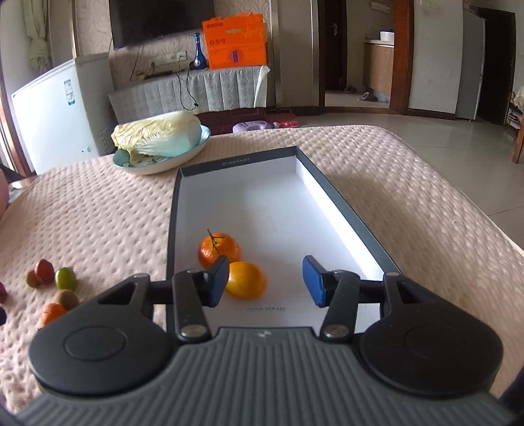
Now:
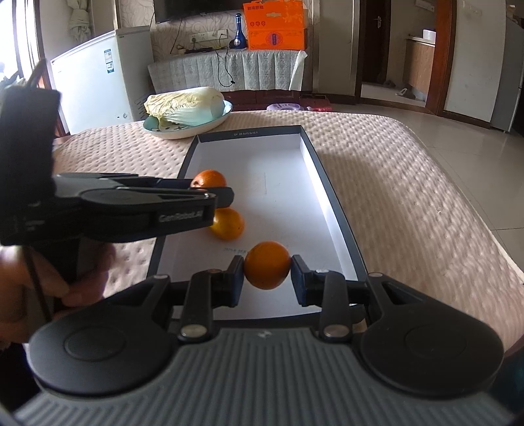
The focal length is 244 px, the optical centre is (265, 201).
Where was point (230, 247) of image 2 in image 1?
[255, 306]
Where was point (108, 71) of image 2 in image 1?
[69, 103]
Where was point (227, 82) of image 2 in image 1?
[190, 105]
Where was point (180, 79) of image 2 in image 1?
[142, 106]
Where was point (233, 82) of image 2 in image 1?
[196, 104]
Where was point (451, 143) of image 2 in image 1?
[421, 140]
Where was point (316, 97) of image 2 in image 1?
[281, 112]
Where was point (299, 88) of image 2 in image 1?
[263, 105]
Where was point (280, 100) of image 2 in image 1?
[245, 118]
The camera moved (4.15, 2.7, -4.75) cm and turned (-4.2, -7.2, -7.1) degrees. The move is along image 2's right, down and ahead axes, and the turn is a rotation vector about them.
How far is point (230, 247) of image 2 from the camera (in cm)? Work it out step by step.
Same point in image 1: (255, 306)
Lens distortion: too large to triangulate
Estimated depth ≈ 24.7 cm
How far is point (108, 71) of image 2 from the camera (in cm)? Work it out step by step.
Same point in image 1: (69, 103)
Lens distortion: too large to triangulate
Estimated depth ≈ 137.1 cm
